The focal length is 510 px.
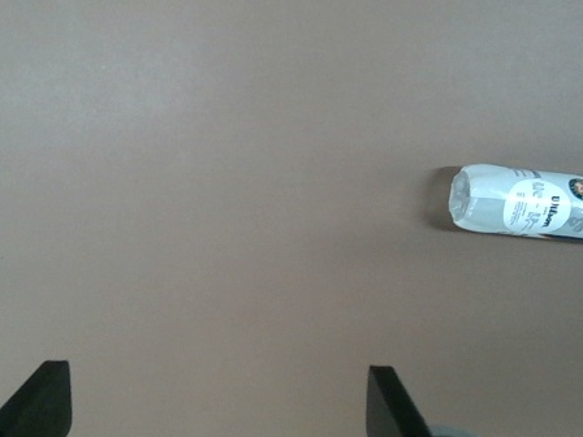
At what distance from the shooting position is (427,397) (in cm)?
67.0

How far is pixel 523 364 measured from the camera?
0.666m

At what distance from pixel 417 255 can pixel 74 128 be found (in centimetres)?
44.3

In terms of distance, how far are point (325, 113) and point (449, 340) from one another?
32.4cm

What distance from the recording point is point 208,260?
0.622 metres

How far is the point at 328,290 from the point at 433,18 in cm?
34.2

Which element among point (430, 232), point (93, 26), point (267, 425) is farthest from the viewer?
point (267, 425)

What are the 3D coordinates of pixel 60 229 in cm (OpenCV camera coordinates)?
(-28.8, 1.4, 60.6)

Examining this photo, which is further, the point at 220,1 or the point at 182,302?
the point at 182,302

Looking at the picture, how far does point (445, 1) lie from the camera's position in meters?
0.575

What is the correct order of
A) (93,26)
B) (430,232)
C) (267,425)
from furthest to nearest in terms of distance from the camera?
(267,425)
(430,232)
(93,26)

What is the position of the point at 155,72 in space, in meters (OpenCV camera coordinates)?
(-0.159, -0.172, 0.575)

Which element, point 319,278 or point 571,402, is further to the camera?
point 571,402

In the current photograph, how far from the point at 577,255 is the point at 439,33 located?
0.318m

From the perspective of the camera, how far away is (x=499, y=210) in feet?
1.804

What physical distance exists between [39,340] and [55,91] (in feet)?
1.046

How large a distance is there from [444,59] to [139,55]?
35.2 cm

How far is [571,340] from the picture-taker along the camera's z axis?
662 millimetres

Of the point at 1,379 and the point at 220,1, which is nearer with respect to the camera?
the point at 220,1

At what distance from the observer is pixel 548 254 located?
25.17 inches

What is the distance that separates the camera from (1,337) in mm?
631

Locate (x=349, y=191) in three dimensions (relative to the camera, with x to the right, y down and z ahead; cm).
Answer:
(6.8, -3.2, 61.3)

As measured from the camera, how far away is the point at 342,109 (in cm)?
59.3
